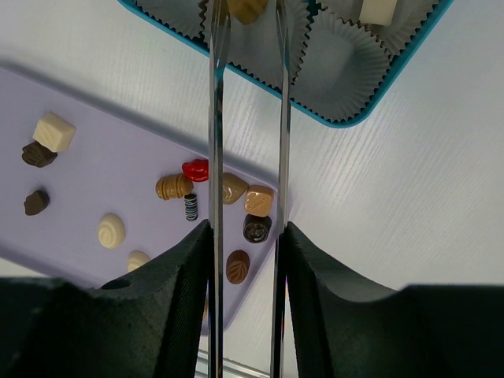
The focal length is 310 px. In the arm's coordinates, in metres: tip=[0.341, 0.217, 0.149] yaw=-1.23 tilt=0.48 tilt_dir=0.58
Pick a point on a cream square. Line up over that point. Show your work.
Cream square: at (55, 133)
Where the gripper would land: (269, 150)
Gap right in the image ≈ -0.186 m
Gap up in the image ≈ 0.013 m
Image right, in the arm's axes = (cos(yaw), sin(yaw)) = (cos(-1.23), sin(-1.23)) = (0.334, -0.942)
Image up, in the arm's axes = (-sin(yaw), cos(yaw)) = (0.942, 0.334)
Move = gap right · image right + gap up · image up = -0.186 · (0.334, -0.942) + 0.013 · (0.942, 0.334) = (-0.050, 0.180) m
New position = tip + move = (0.341, 0.217) + (-0.050, 0.180) = (0.291, 0.397) m
Length of the move = √((-0.050)² + 0.180²) = 0.187 m
Lined up before moving (within 0.02 m)? 0.187 ≥ 0.02, so no
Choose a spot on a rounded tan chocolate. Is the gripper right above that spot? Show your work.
Rounded tan chocolate: at (239, 260)
Where the gripper would land: (269, 150)
Gap right in the image ≈ -0.026 m
Gap up in the image ≈ -0.112 m
Image right, in the arm's axes = (cos(yaw), sin(yaw)) = (cos(-1.23), sin(-1.23)) = (0.334, -0.942)
Image up, in the arm's axes = (-sin(yaw), cos(yaw)) = (0.942, 0.334)
Move = gap right · image right + gap up · image up = -0.026 · (0.334, -0.942) + (-0.112) · (0.942, 0.334) = (-0.114, -0.013) m
New position = tip + move = (0.341, 0.217) + (-0.114, -0.013) = (0.227, 0.204) m
Length of the move = √((-0.114)² + (-0.013)²) = 0.115 m
Lined up (within 0.02 m)? 0.115 ≥ 0.02, so no
